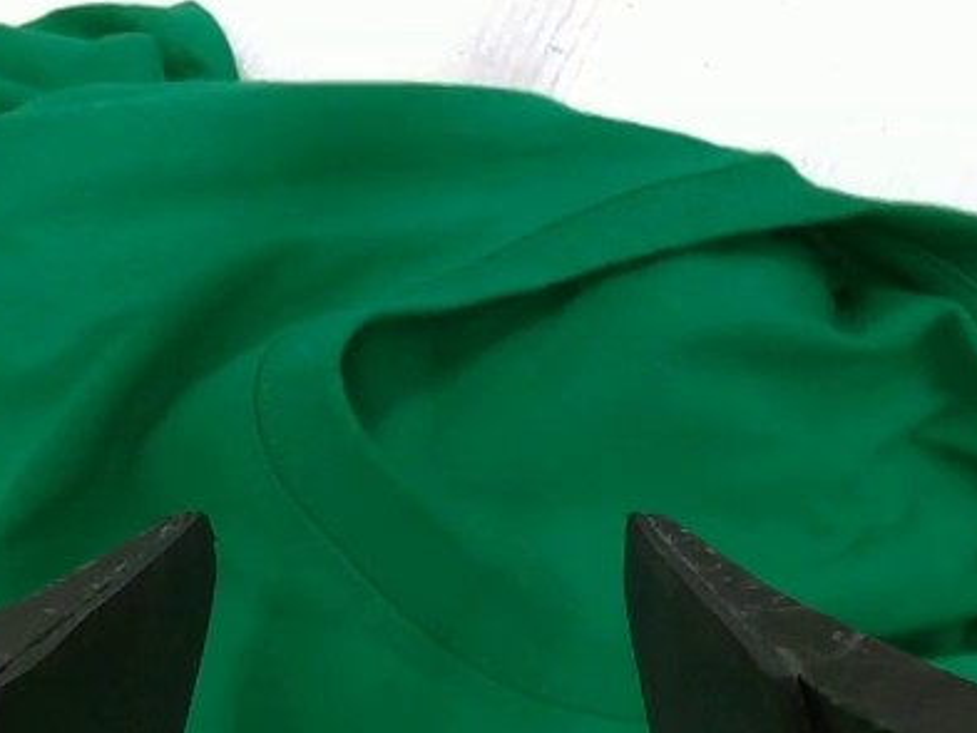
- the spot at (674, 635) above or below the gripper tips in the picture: below
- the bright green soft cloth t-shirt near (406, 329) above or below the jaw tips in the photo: above
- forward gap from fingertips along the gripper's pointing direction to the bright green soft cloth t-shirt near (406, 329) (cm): 5
